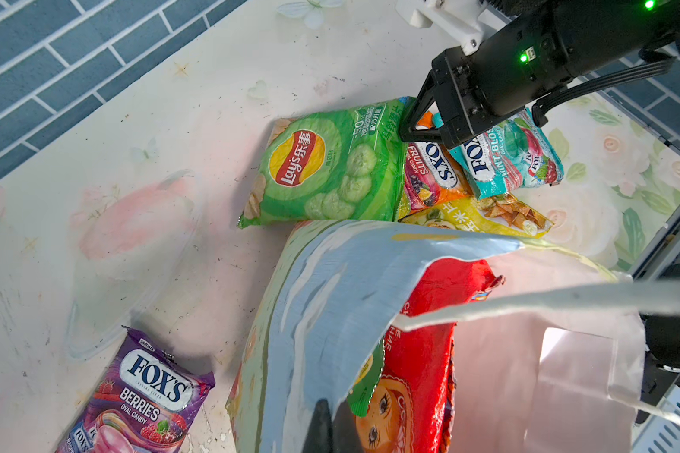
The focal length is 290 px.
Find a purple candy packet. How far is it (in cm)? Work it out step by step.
Pixel: (126, 436)
Edge pixels: (92, 394), (180, 445)
Size in the image = √((180 - 92)² + (445 - 394)²) = 102 px
Physical size ≈ 12.0 cm
Depth = focal length · physical size / size in the image = 290 · 12.0 / 102 = 34.1 cm
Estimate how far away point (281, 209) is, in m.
0.355
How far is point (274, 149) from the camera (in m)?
0.379
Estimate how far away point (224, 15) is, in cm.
51.5
